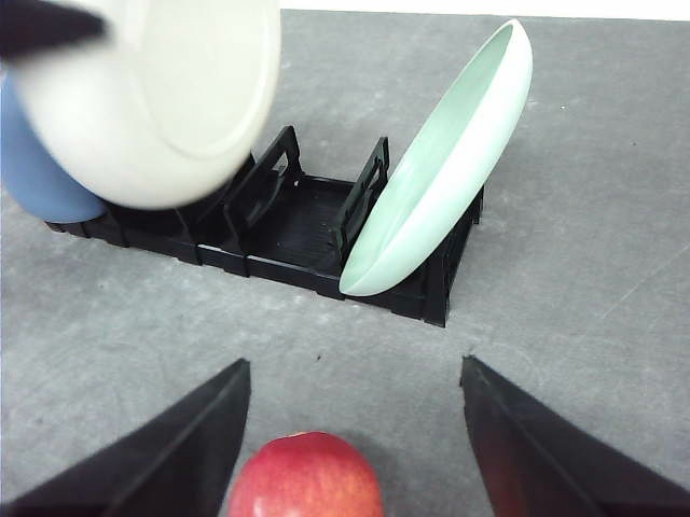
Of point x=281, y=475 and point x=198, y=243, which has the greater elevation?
point x=281, y=475

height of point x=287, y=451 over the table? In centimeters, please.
about 6.6 cm

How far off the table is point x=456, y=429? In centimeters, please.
about 0.0 cm

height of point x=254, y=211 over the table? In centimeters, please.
about 3.2 cm

